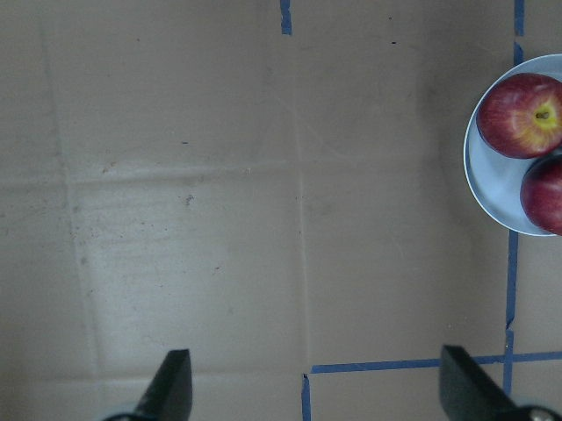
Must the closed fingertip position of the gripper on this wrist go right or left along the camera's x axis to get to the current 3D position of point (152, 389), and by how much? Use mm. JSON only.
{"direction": "left", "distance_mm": 49}

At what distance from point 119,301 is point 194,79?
0.26 m

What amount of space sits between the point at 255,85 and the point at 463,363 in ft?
1.15

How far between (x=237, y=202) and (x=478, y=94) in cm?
27.6

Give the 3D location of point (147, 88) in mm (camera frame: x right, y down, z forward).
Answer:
(-143, -124, 420)

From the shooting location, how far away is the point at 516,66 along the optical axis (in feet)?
1.29

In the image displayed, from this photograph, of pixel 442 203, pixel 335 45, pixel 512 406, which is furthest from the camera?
pixel 442 203

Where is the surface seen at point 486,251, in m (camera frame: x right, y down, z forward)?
(0.222, 0.048, 0.448)

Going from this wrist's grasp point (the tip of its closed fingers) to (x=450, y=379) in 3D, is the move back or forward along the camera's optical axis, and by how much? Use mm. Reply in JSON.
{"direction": "back", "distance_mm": 23}

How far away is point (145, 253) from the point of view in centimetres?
44.9

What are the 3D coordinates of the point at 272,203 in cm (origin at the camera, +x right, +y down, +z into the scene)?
(-1.5, -0.5, 44.0)

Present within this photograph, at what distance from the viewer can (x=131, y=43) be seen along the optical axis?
41.3cm

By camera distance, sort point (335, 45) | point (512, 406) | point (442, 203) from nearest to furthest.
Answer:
point (512, 406) < point (335, 45) < point (442, 203)

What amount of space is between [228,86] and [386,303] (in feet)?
0.96

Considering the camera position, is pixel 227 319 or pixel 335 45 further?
pixel 227 319

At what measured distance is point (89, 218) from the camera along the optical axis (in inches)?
17.42

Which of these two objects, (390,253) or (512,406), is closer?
(512,406)

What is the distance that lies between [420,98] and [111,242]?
14.37 inches

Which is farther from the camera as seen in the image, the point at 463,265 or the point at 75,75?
the point at 463,265

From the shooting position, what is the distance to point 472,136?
1.378 ft

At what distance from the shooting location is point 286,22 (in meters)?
0.41

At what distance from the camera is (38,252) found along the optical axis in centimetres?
44.8

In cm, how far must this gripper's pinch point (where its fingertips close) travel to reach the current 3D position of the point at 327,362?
33.5

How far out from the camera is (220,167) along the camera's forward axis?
434 mm

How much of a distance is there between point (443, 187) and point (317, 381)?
0.27m

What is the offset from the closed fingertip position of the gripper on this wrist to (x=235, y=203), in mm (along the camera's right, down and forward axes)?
(-66, -64, 280)

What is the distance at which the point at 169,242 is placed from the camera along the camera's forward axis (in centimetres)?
44.7
